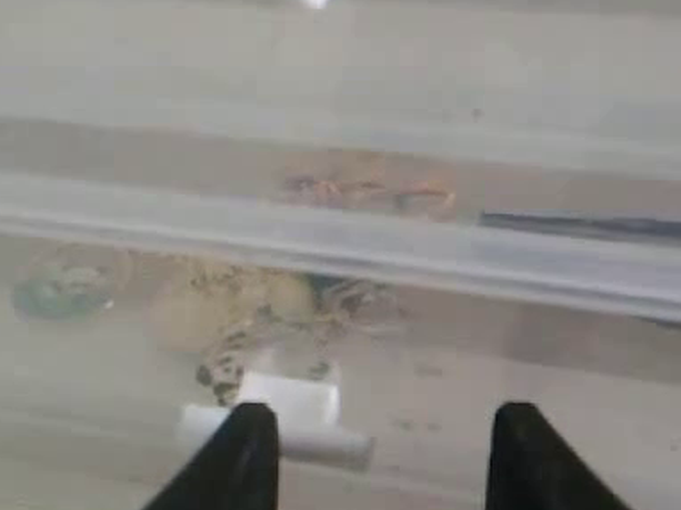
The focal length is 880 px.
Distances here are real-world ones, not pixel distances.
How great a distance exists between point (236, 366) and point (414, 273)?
7.8cm

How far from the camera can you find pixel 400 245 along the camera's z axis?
11.5cm

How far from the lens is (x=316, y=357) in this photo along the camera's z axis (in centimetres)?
18.2

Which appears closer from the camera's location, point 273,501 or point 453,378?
point 273,501

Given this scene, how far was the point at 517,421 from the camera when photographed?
0.109 meters

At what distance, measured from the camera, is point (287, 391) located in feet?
0.473

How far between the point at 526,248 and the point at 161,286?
110 millimetres

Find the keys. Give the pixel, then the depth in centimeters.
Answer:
(248,309), 19.4 centimeters

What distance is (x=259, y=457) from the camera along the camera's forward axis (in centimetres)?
9.8

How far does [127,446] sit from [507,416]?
90 millimetres

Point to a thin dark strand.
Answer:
[667,232]

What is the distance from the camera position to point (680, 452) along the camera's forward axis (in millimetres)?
157

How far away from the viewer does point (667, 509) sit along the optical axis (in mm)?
151

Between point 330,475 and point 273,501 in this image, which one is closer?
point 273,501

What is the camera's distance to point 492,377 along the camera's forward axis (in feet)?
0.570

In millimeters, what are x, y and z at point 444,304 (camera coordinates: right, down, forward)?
(23, 11, 190)

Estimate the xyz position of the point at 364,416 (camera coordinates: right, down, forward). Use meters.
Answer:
(0.005, 0.031, 0.170)

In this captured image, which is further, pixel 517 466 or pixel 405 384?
pixel 405 384

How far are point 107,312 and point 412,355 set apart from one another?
0.068 meters
